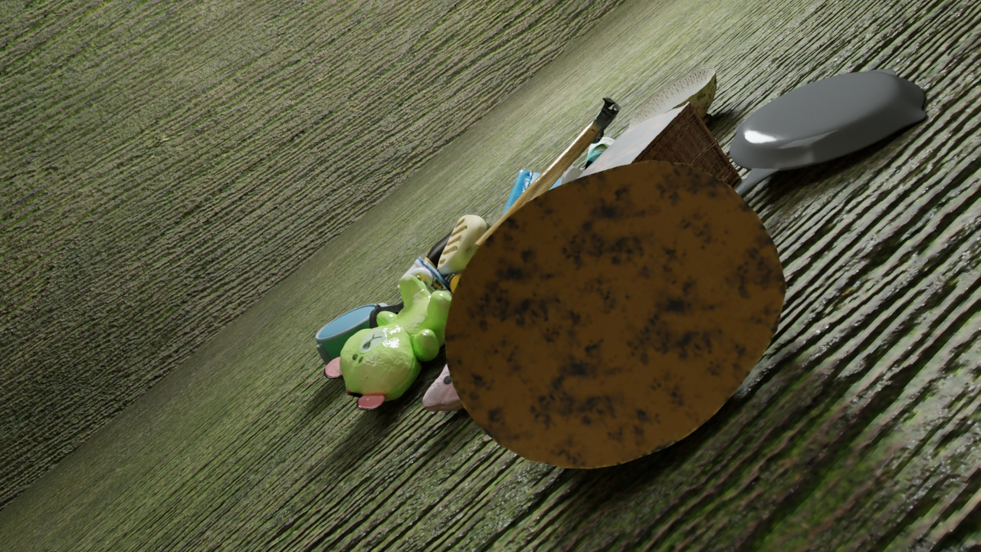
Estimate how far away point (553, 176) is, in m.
1.020
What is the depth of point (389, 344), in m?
0.927
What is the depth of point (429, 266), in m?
1.336
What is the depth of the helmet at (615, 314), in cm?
57.1
